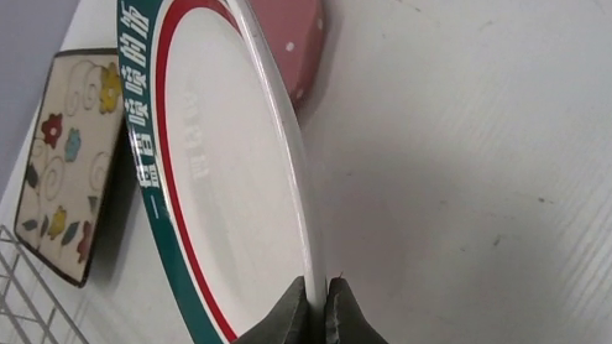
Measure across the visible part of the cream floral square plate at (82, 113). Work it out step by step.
Physical span ≈ 21.2 cm
Opposite edges: (47, 262), (95, 50)
Span in the image = √((95 - 47)² + (262 - 50)²) = 217 px
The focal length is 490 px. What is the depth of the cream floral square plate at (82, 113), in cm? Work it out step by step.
Distance from the camera = focal length · physical span / span in the image = 490 · 21.2 / 217 = 47.9 cm
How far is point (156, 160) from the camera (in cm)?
25.6
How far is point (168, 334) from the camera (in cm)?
38.6
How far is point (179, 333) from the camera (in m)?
0.379
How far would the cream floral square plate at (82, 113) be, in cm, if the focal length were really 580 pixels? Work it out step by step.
Distance from the camera = focal length · physical span / span in the image = 580 · 21.2 / 217 = 56.7 cm
